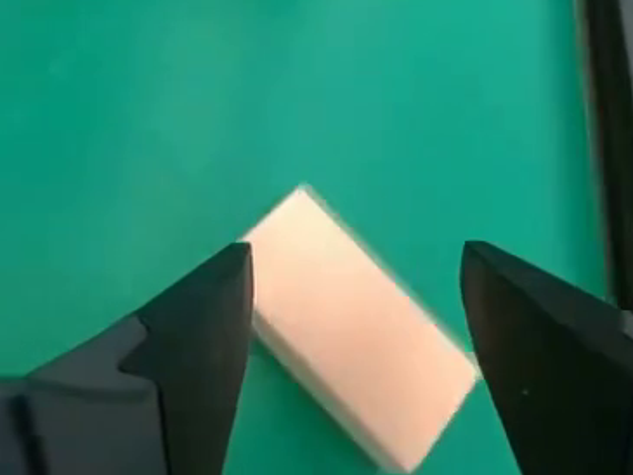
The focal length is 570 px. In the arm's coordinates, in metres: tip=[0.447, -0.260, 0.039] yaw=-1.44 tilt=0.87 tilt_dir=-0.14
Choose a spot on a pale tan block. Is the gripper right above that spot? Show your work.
Pale tan block: pixel (354, 342)
Where the gripper would land: (311, 297)
Error right in the picture ≈ 0.011 m
Error up in the picture ≈ -0.009 m
Picture right, in the arm's axes = (cos(yaw), sin(yaw)) = (cos(-1.44), sin(-1.44)) = (0.130, -0.991)
Picture up, in the arm's axes = (-sin(yaw), cos(yaw)) = (0.991, 0.130)
Move = error right × picture right + error up × picture up = 0.011 × (0.130, -0.991) + (-0.009) × (0.991, 0.130) = (-0.007, -0.012) m
Target = tip + move = (0.447, -0.260) + (-0.007, -0.012) = (0.440, -0.272) m
Length of the move = √((-0.007)² + (-0.012)²) = 0.014 m
Lined up (within 0.02 m)? 0.014 < 0.02, so yes
